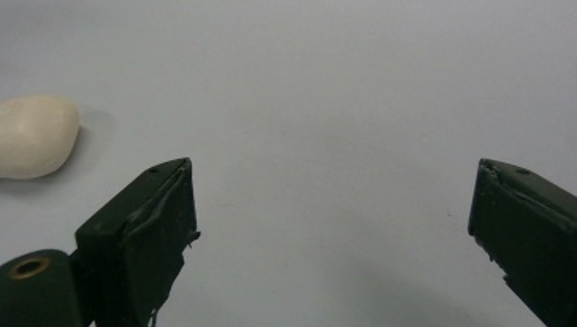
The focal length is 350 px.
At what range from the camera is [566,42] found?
0.20 m

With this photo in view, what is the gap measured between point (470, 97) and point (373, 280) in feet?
0.39

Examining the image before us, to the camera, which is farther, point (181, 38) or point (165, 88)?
point (181, 38)

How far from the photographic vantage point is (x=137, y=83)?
0.745 feet

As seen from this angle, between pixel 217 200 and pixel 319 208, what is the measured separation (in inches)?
1.92

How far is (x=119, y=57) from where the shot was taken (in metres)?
0.25

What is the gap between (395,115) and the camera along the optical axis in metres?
0.18

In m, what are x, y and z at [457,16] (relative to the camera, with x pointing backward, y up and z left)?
(-0.231, 0.102, -0.117)

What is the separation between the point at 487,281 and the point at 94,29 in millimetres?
312

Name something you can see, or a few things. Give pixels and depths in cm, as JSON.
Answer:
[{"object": "soap", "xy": [16, 138], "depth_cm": 16.6}]

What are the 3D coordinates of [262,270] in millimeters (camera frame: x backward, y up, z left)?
(-145, -45, 11)

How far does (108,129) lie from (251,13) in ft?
0.44

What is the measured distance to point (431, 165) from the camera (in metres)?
0.17

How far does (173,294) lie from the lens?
14.4cm

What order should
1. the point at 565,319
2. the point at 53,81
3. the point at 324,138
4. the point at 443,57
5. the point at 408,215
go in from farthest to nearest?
the point at 53,81
the point at 443,57
the point at 324,138
the point at 408,215
the point at 565,319

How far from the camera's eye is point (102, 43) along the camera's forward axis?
261mm

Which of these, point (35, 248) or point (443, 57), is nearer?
point (35, 248)

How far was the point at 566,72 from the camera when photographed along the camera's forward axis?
0.19 m
